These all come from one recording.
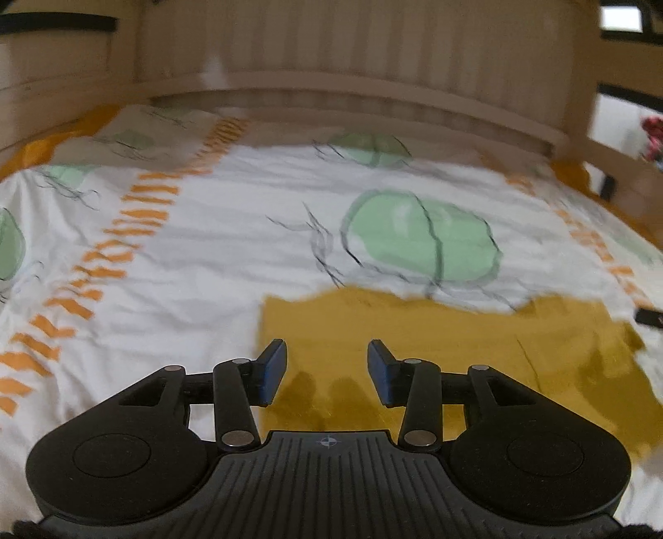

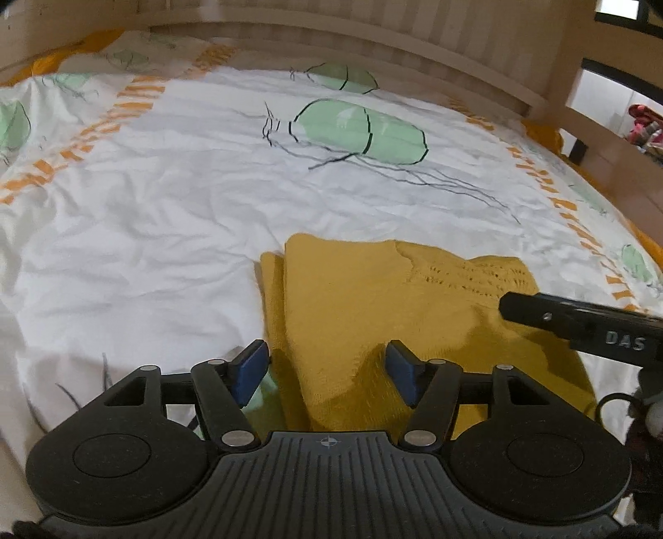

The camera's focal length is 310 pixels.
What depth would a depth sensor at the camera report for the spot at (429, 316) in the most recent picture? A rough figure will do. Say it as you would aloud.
One hundred seventy millimetres.
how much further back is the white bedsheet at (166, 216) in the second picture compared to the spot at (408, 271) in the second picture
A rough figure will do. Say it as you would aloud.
Forty-four millimetres.
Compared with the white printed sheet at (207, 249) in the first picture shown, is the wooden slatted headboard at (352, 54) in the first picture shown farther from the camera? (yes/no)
Yes.
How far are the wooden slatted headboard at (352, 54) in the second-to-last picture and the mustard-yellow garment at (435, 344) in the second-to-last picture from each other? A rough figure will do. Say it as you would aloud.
One thousand eighty-six millimetres.
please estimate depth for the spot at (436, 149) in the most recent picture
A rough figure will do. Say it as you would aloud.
Four hundred ninety millimetres.
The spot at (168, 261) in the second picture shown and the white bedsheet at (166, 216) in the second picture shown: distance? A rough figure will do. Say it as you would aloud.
Sixty-one millimetres.
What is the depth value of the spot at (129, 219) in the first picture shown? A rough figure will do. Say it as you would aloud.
Four hundred six millimetres.
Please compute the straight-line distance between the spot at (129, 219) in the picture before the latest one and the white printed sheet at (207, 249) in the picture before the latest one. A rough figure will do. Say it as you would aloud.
One hundred seventy-six millimetres.
